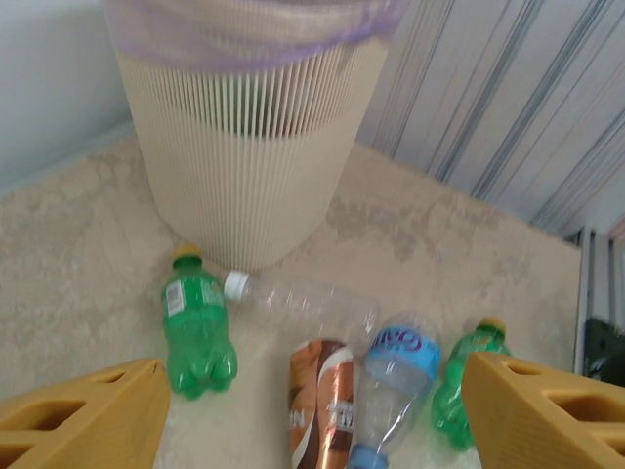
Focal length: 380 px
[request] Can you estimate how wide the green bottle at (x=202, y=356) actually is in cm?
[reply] approximately 5.7 cm
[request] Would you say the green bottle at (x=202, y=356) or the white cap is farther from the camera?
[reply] the white cap
